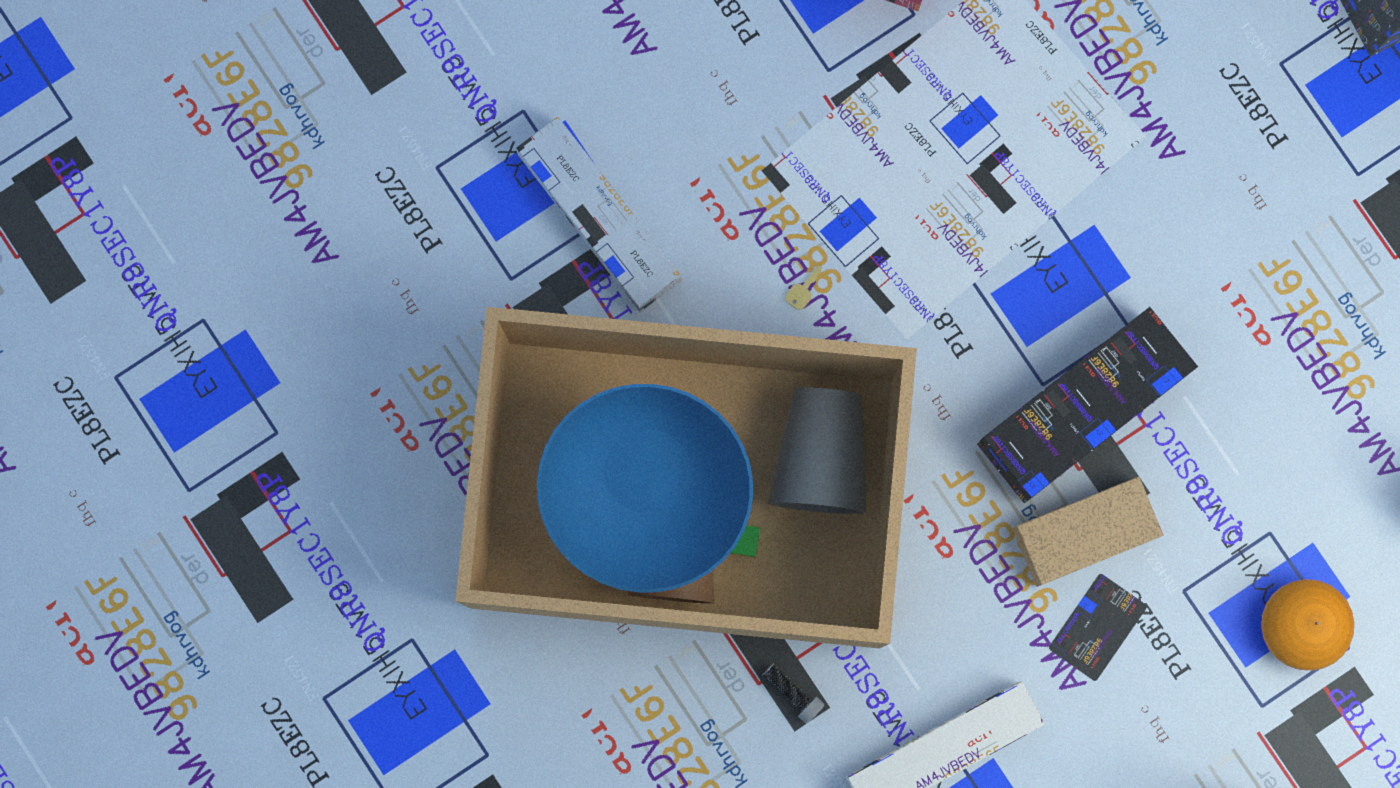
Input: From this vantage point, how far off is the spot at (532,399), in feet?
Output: ~9.4 feet
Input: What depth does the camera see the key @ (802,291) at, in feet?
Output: ~9.4 feet
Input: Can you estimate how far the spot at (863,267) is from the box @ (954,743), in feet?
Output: ~1.5 feet
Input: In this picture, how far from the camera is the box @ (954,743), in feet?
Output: ~9.1 feet
